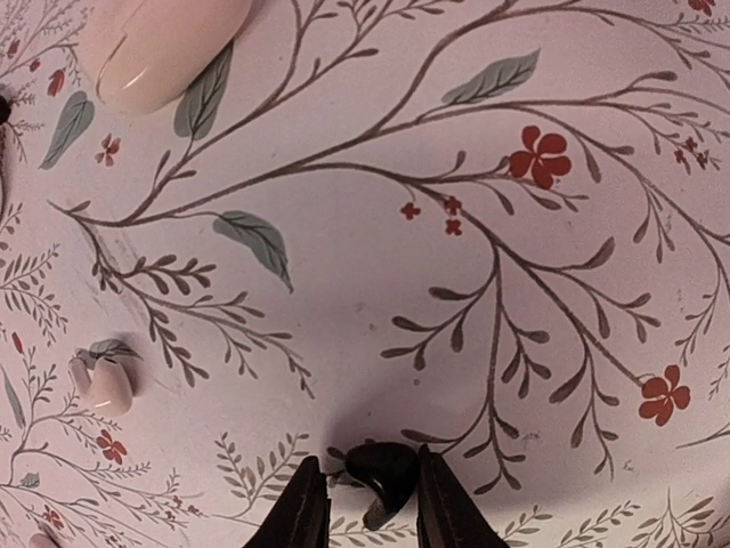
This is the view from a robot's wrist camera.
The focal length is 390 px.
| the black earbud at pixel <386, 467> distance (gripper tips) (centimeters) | 0.5 |
